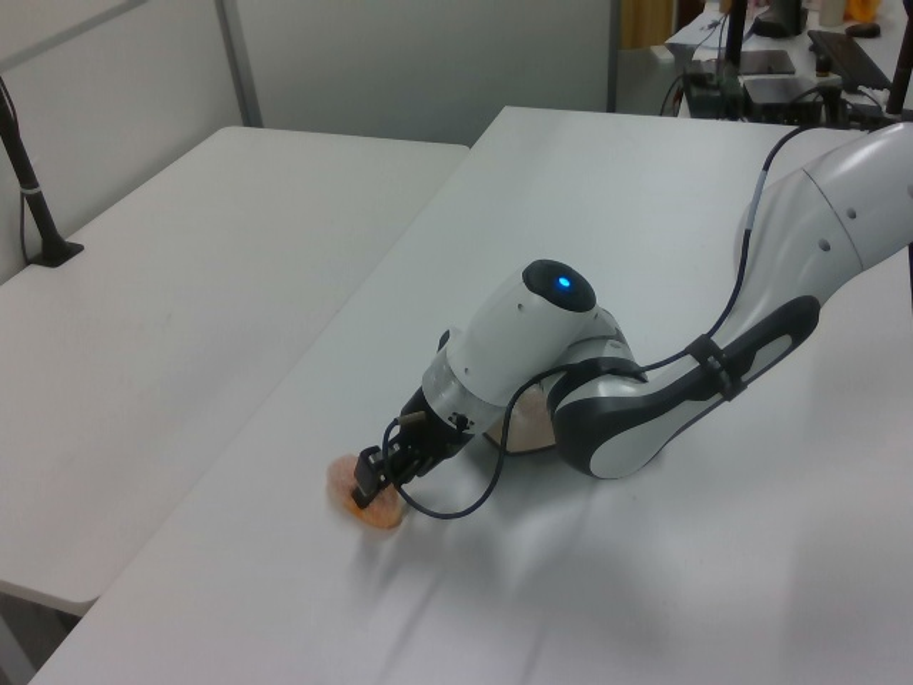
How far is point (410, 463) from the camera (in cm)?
89.8
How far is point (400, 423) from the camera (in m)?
0.882
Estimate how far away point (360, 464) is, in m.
0.884
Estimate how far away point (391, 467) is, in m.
0.902
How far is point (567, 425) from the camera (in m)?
0.790
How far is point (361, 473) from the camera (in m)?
0.888
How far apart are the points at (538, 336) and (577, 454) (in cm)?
11.4
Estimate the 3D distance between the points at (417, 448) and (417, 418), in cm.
3.2
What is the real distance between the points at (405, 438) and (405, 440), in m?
0.001
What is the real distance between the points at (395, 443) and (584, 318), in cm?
24.2
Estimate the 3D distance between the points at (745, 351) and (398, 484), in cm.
40.9
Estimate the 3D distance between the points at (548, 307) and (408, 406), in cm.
20.2
